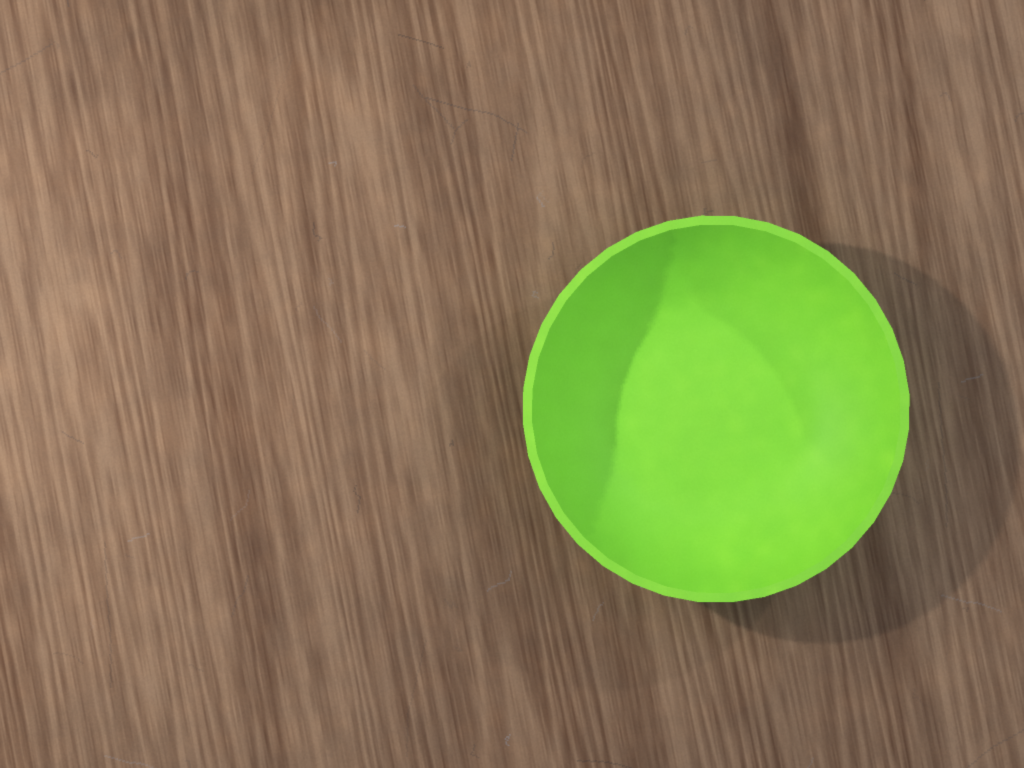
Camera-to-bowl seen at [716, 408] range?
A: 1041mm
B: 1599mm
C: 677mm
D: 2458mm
C: 677mm
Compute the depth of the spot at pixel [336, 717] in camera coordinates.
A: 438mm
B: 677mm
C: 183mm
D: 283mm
B: 677mm
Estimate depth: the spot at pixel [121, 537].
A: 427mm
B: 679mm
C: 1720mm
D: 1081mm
B: 679mm
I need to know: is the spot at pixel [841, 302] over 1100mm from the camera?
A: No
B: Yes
A: No
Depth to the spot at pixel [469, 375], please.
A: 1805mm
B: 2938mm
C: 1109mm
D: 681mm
D: 681mm
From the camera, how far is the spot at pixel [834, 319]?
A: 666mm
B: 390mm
A: 666mm
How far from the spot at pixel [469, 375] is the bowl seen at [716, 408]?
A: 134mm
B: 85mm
B: 85mm
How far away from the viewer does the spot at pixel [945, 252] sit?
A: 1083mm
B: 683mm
B: 683mm
